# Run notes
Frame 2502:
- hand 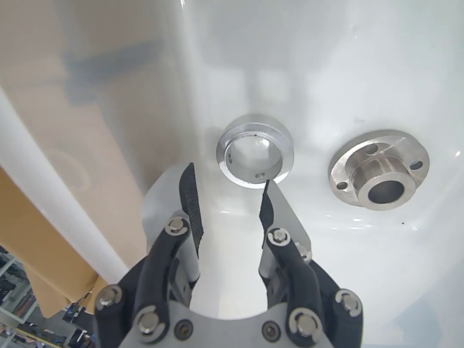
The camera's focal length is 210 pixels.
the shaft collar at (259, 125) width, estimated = 4.9 centimetres
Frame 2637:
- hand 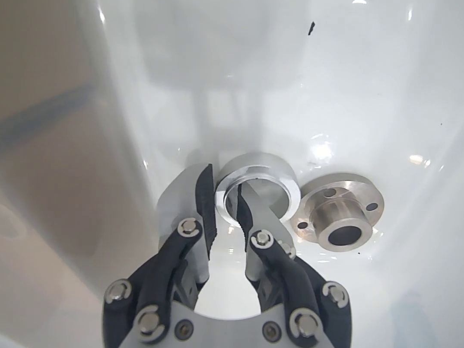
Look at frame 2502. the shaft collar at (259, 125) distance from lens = 12.4 centimetres
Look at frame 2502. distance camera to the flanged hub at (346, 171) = 12.9 centimetres
